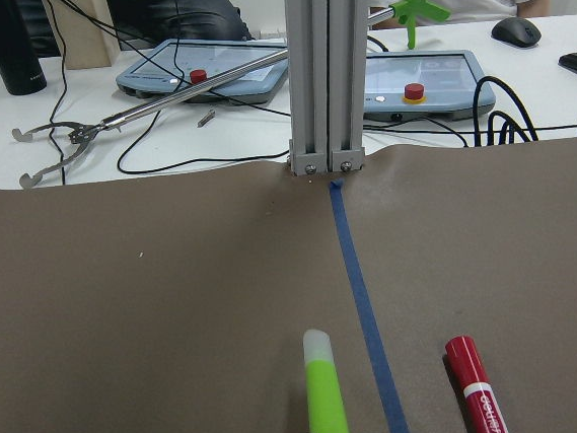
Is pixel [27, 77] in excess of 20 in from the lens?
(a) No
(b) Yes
b
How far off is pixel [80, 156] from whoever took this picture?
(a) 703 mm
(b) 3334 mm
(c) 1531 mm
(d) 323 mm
a
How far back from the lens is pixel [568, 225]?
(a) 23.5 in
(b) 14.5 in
b
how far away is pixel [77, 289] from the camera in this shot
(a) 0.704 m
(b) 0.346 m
b
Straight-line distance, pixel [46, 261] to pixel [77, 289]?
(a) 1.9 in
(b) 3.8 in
a
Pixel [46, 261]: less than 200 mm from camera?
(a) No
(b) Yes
a
